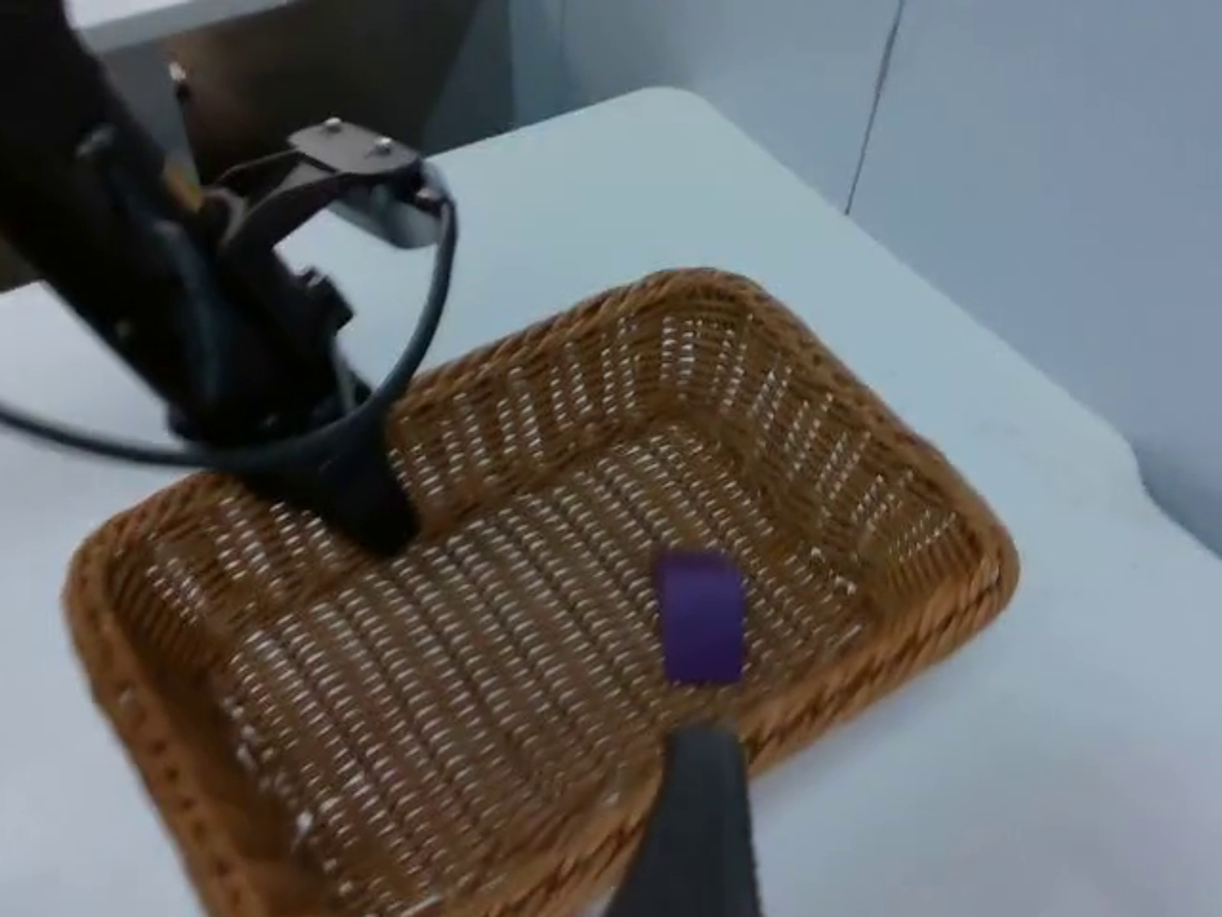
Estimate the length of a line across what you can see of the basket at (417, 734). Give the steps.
True size: about 37.2 cm
Opposite edges: (157, 806), (908, 430)
Size in pixels = sqrt((908 - 157)^2 + (806 - 430)^2) = 840 px
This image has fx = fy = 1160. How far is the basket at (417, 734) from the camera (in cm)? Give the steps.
Distance from the camera = focal length * true size / size in pixels = 1160 * 37.2 / 840 = 51.4 cm
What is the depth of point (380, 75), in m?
1.469
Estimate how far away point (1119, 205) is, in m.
0.702
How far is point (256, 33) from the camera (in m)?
1.357
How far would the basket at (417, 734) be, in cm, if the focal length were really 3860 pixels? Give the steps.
Distance from the camera = focal length * true size / size in pixels = 3860 * 37.2 / 840 = 170.9 cm
